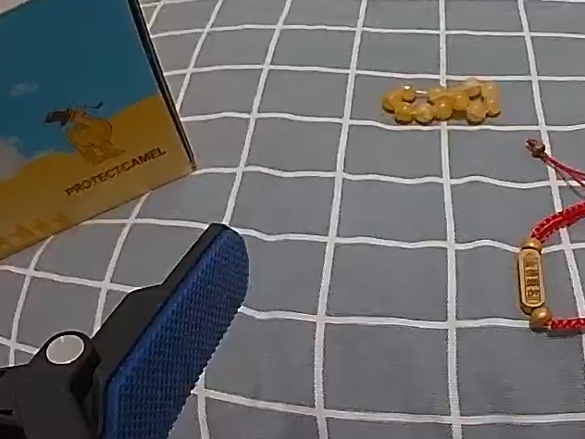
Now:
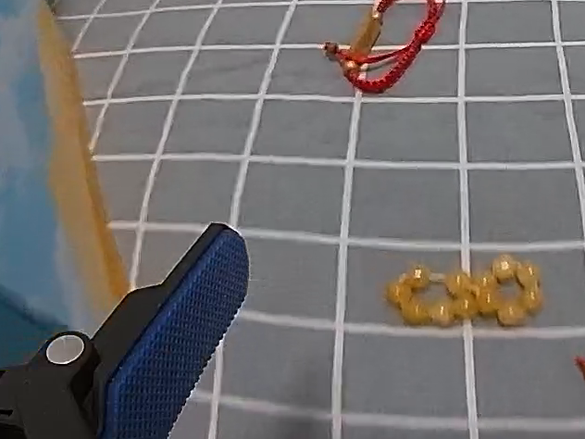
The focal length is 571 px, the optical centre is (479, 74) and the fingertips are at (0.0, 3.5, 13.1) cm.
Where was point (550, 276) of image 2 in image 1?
[505, 94]
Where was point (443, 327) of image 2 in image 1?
[425, 124]
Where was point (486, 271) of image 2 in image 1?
[458, 90]
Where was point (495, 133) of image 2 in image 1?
[466, 17]
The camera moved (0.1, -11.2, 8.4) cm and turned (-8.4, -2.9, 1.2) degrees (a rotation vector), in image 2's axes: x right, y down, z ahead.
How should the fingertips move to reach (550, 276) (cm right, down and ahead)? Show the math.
In image 1: (505, 94)
Lens distortion: small
With the camera's turn undone = (505, 94) rotated by (8.4, 2.9, -1.2) degrees = (534, 9)
Shift in y = 9 - 276 = -267 px
Pixels from centre = 9 - 74 = -65 px
Depth = (focal length * move down - pixels from centre * move ahead) / shift = (571 * (-11.2) - (-65) * 8.4) / (-267) = (-6395.2 - (-546)) / (-267) = -5849.2 / (-267) = 21.9 cm
Right of the camera ≈ 2.9 cm
Down from the camera ≈ 8.1 cm
Offset = (right, down, depth) - fingertips = (2.9, 8.1, 21.9) - (0.0, 3.5, 13.1) = (2.9, 4.6, 8.8) cm
Between the fingers? no
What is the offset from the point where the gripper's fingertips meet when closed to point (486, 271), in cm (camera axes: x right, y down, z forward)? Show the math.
In image 1: (458, 90)
Lens distortion: small
With the camera's turn undone = (458, 90) rotated by (8.4, 2.9, -1.2) degrees = (486, 6)
Shift in y = 6 - 271 = -265 px
Pixels from centre = 6 - 74 = -68 px
Depth = (focal length * move down - pixels from centre * move ahead) / shift = (571 * (-11.2) - (-68) * 8.4) / (-265) = (-6395.2 - (-571.2)) / (-265) = -5824 / (-265) = 22.0 cm
Right of the camera ≈ 0.3 cm
Down from the camera ≈ 7.9 cm
Offset = (right, down, depth) - fingertips = (0.3, 7.9, 22.0) - (0.0, 3.5, 13.1) = (0.3, 4.4, 8.9) cm
Between the fingers? no
